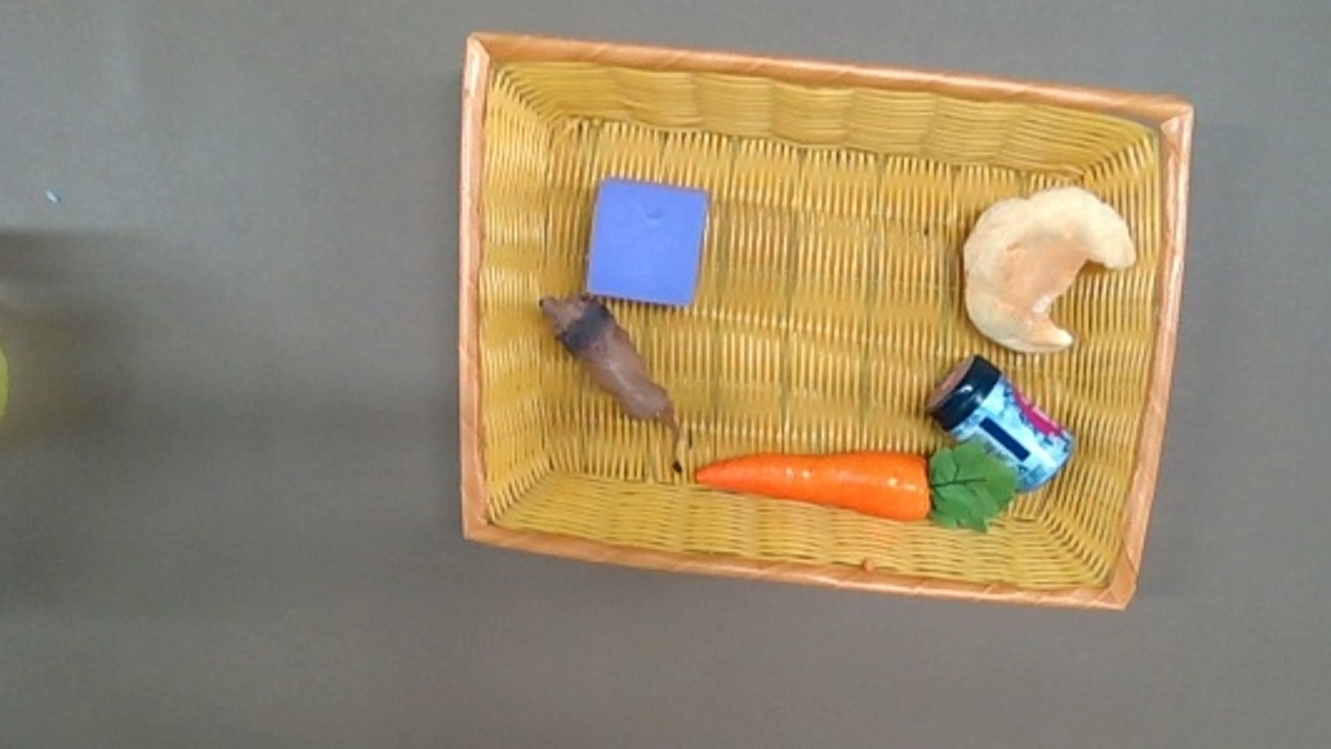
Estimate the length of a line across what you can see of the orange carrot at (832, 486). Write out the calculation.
Actual size ~ 13.5 cm
Edge pixels: (707, 486), (930, 486)
Size in pixels = 930 - 707 = 223 px
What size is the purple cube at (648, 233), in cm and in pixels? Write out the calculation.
Actual size ~ 6.2 cm
Edge pixels: (639, 298), (655, 185)
Size in pixels = sqrt((655 - 639)**2 + (298 - 185)**2) = 114 px
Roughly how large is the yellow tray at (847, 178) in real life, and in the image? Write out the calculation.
Actual size ~ 39.2 cm
Edge pixels: (463, 292), (1172, 354)
Size in pixels = sqrt((1172 - 463)**2 + (354 - 292)**2) = 712 px
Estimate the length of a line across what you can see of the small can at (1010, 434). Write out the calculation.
Actual size ~ 8.3 cm
Edge pixels: (948, 378), (1054, 473)
Size in pixels = sqrt((1054 - 948)**2 + (473 - 378)**2) = 142 px
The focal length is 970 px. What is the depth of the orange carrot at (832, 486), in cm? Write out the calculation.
Depth = focal length * actual size / size in pixels = 970 * 13.5 / 223 = 58.7 cm
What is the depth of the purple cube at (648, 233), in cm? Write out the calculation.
Depth = focal length * actual size / size in pixels = 970 * 6.2 / 114 = 52.8 cm
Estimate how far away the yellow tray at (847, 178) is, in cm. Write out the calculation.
Depth = focal length * actual size / size in pixels = 970 * 39.2 / 712 = 53.4 cm
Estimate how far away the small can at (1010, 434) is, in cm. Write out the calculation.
Depth = focal length * actual size / size in pixels = 970 * 8.3 / 142 = 56.7 cm
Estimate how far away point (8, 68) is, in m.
0.59
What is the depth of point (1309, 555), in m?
0.60
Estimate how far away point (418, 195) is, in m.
0.59
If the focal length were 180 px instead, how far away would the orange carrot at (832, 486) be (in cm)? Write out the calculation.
Depth = focal length * actual size / size in pixels = 180 * 13.5 / 223 = 10.9 cm
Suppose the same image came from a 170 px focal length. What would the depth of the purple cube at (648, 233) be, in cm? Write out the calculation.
Depth = focal length * actual size / size in pixels = 170 * 6.2 / 114 = 9.2 cm
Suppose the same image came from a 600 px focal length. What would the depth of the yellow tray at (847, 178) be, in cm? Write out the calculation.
Depth = focal length * actual size / size in pixels = 600 * 39.2 / 712 = 33.0 cm
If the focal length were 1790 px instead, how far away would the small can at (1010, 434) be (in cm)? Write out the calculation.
Depth = focal length * actual size / size in pixels = 1790 * 8.3 / 142 = 104.6 cm
